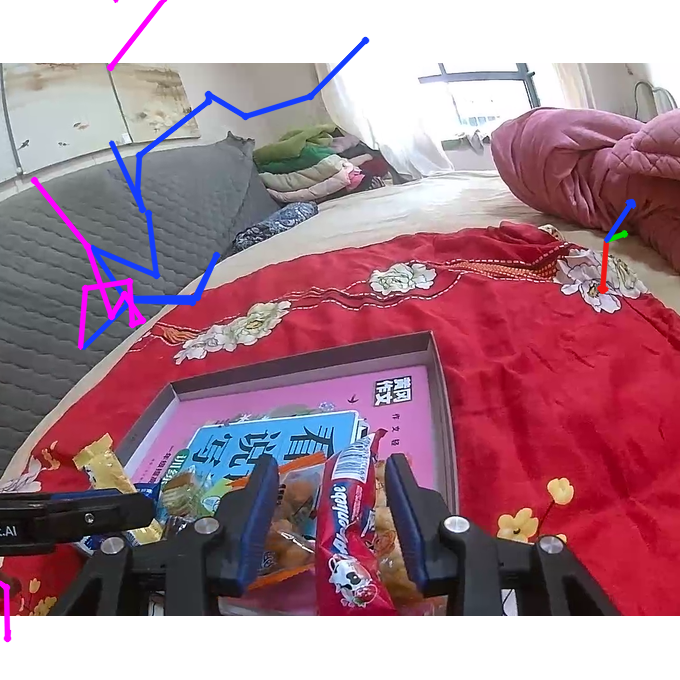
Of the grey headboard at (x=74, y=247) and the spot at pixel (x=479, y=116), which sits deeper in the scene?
The spot at pixel (x=479, y=116)
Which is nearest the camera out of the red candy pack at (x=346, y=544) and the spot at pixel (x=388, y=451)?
The red candy pack at (x=346, y=544)
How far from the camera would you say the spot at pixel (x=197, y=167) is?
121.5 cm
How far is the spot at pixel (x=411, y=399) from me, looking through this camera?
24.2 cm
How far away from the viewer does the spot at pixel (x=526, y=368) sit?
21.7 cm
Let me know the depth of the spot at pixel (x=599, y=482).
13.2 cm
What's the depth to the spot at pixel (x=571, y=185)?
44.2 cm
